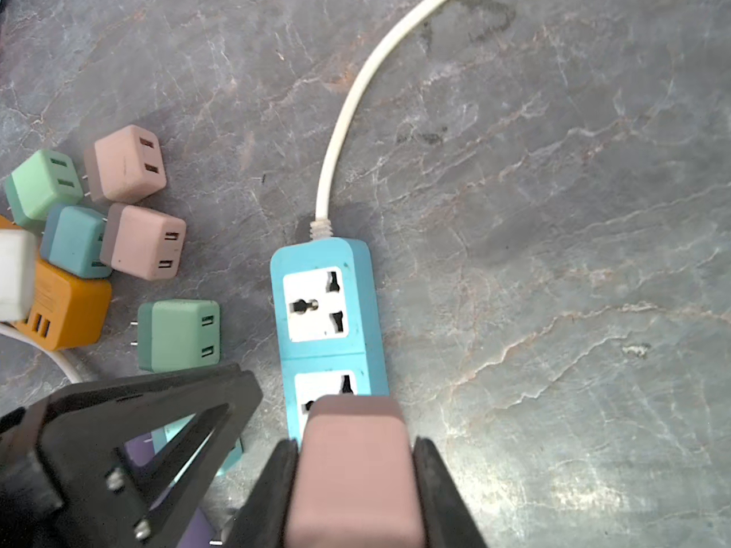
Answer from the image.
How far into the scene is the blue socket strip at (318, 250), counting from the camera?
0.201 m
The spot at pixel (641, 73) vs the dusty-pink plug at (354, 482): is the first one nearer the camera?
no
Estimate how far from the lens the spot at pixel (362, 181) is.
0.225 m
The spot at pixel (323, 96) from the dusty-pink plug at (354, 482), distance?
0.210 m
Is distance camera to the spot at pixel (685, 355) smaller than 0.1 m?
no
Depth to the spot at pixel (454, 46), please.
0.208 m
